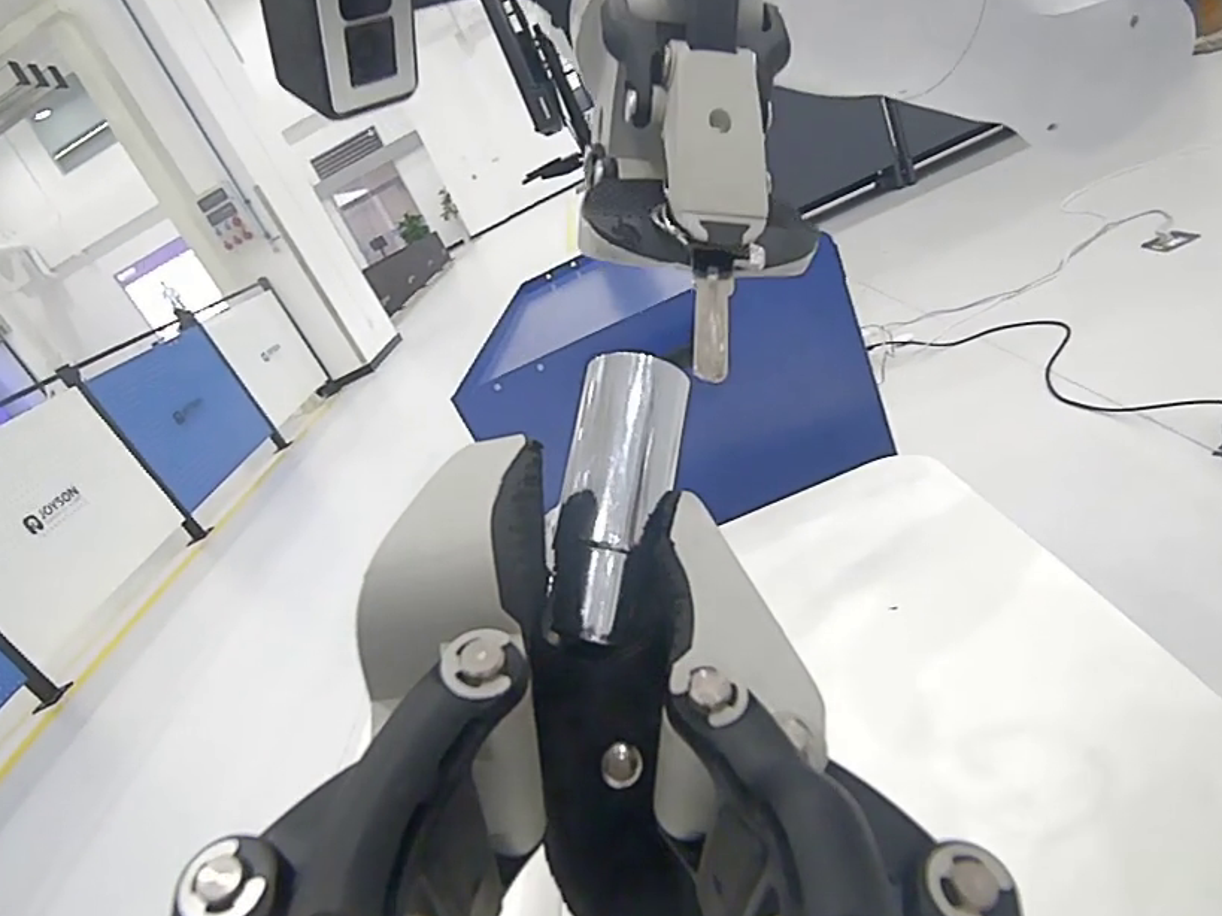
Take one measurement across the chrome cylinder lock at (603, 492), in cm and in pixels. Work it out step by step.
Actual span ≈ 1.7 cm
Edges: (563, 485), (657, 503)
Span in pixels = √((657 - 563)² + (503 - 485)²) = 96 px
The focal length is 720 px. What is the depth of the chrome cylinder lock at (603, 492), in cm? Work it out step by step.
Depth = focal length · actual span / span in pixels = 720 · 1.7 / 96 = 12.8 cm
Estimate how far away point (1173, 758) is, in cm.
34.1
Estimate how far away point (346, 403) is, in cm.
568.5
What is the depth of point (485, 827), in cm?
8.9
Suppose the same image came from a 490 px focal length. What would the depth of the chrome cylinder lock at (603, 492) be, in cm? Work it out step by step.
Depth = focal length · actual span / span in pixels = 490 · 1.7 / 96 = 8.7 cm
